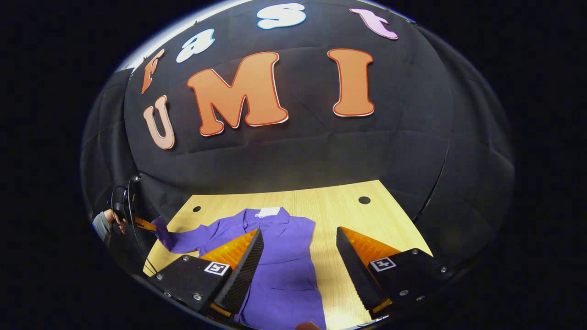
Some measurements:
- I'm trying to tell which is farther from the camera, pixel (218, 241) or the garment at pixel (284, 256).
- Pixel (218, 241), it's more distant.
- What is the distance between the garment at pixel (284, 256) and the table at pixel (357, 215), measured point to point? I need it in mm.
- approx 323 mm
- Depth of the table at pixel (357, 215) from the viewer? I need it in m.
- Maybe 0.509 m.
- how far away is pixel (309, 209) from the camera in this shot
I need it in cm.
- The camera is 59.2 cm from pixel (309, 209).
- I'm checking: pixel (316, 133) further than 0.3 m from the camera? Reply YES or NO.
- YES.
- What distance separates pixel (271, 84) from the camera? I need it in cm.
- Depth: 39.5 cm.
